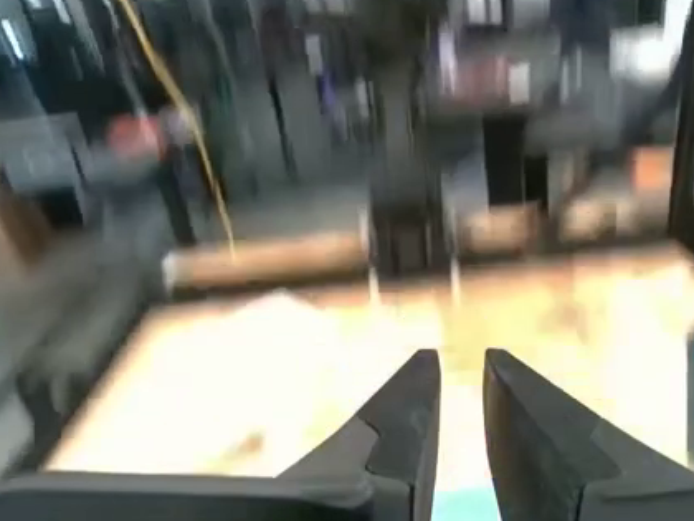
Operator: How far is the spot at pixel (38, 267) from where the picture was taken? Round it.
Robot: It's 3.17 metres away.
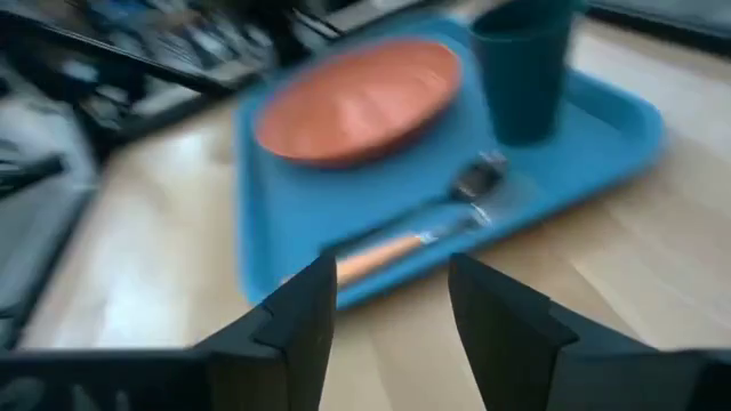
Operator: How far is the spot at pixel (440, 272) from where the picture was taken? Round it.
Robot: It's 0.26 metres away.
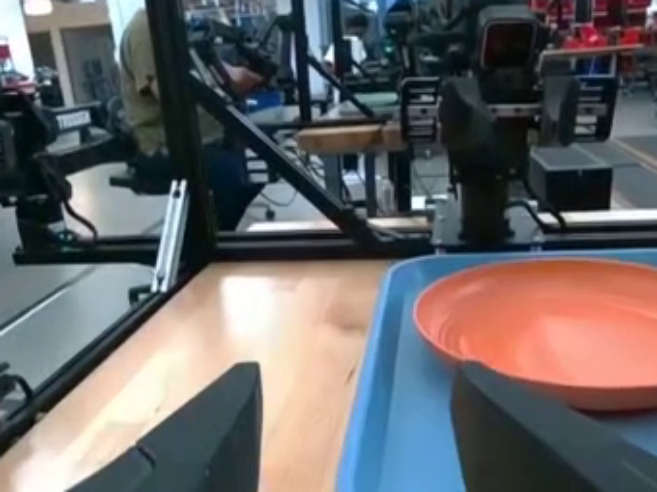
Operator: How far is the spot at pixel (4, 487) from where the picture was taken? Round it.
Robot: It's 0.38 metres away.
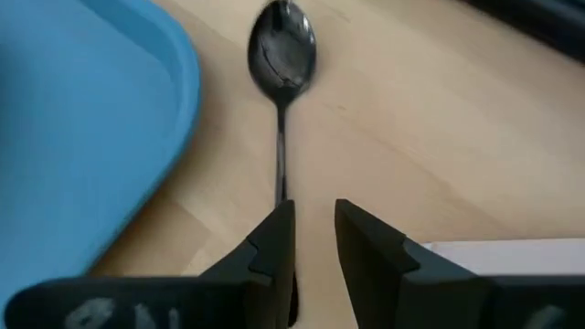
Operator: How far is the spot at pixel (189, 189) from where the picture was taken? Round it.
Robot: It's 0.16 metres away.
